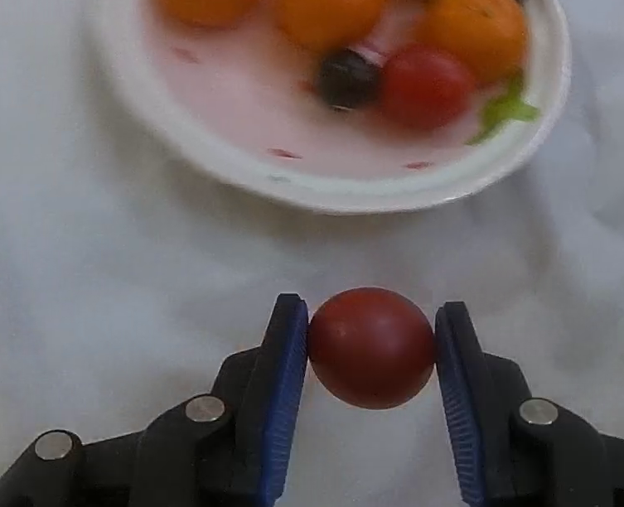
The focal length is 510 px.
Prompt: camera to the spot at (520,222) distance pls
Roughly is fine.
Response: 19 centimeters

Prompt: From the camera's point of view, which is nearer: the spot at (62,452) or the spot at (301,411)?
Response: the spot at (62,452)

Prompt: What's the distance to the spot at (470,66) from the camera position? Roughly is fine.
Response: 18 centimeters

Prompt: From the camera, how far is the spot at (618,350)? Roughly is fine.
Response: 18 centimeters

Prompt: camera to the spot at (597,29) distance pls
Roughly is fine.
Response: 21 centimeters

